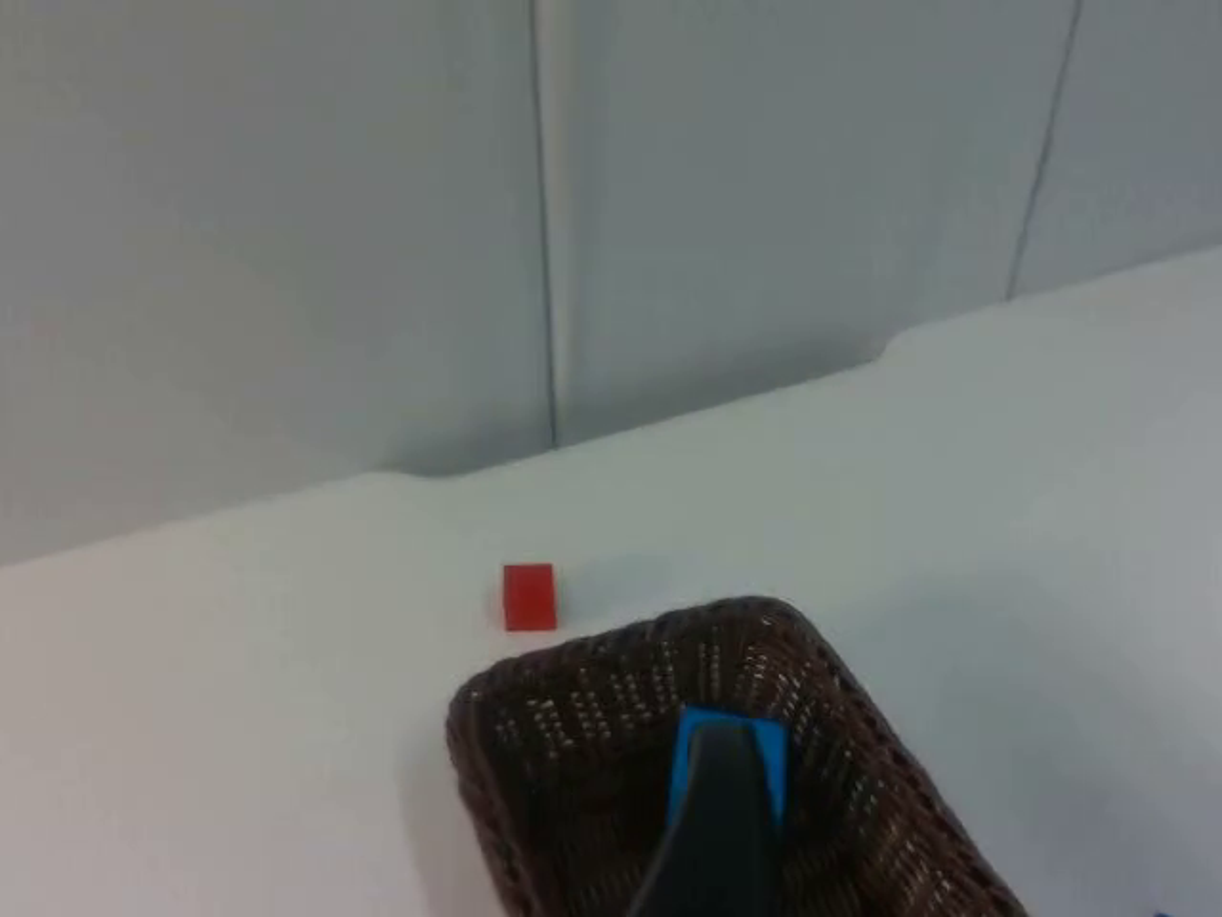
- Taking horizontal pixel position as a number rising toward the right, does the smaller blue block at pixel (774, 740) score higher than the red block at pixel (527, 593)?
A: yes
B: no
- A
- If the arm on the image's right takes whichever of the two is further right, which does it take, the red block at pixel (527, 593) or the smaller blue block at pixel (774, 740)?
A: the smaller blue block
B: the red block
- A
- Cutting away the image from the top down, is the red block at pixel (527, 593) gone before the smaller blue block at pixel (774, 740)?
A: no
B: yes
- B
